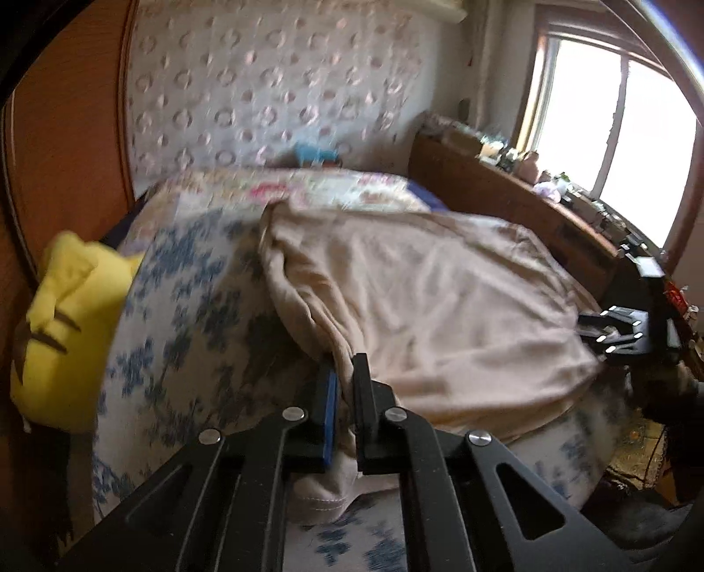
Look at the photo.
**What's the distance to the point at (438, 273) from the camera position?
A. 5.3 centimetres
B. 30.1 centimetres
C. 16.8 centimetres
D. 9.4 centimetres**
B.

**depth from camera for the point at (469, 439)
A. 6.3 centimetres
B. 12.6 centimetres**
A.

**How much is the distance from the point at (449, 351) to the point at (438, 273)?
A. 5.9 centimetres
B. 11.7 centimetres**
B.

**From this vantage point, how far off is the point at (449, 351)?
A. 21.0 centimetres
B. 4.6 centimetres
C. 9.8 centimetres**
A.

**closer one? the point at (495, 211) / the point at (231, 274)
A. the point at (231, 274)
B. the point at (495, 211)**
A.

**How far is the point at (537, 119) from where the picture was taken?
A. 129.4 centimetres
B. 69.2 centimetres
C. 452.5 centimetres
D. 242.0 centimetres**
A.

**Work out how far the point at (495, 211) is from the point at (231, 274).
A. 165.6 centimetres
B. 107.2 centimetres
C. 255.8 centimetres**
A.

